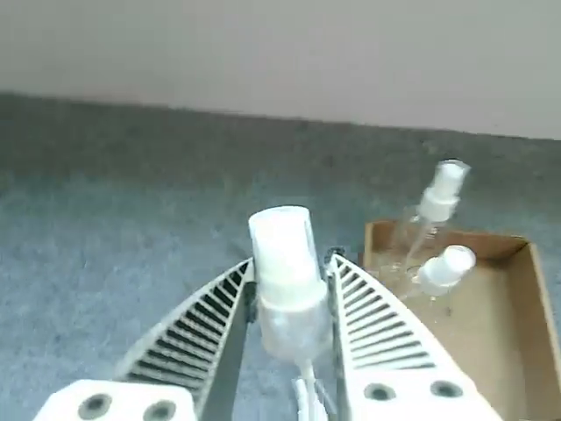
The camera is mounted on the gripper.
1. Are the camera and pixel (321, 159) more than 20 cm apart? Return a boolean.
True
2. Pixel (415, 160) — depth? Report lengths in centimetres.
Close to 45.2 cm.
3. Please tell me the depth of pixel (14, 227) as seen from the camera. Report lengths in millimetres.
Maybe 419 mm.
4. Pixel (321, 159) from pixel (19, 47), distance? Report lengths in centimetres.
roughly 37.4 cm
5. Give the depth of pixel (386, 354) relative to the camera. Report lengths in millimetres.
The camera is 89 mm from pixel (386, 354).
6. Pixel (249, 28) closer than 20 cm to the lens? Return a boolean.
False
